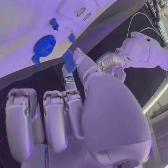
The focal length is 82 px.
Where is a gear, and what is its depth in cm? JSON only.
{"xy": [43, 46], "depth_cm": 16.6}
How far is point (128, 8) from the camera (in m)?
0.338
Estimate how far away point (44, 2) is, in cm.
8.9
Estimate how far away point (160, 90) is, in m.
1.994
